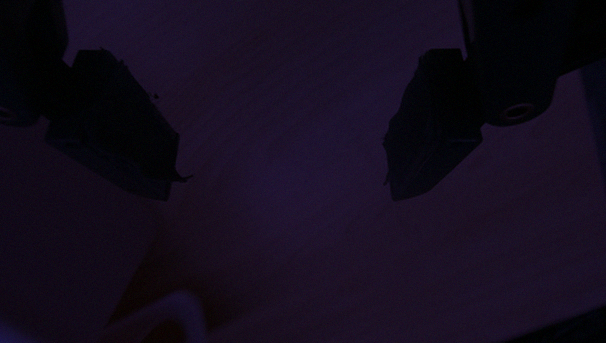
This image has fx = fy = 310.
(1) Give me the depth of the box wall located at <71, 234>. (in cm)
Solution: 18.8
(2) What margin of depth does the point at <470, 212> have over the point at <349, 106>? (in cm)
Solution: 4.7
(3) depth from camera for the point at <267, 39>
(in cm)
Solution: 20.2
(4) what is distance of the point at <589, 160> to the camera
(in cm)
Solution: 25.0
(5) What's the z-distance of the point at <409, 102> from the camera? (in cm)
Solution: 8.7
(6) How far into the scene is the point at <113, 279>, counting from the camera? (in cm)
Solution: 19.9
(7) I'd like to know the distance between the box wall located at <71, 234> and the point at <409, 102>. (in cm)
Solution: 20.7
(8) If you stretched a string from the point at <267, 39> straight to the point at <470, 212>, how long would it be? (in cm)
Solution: 22.0
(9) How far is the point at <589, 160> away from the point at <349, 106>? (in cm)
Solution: 20.4
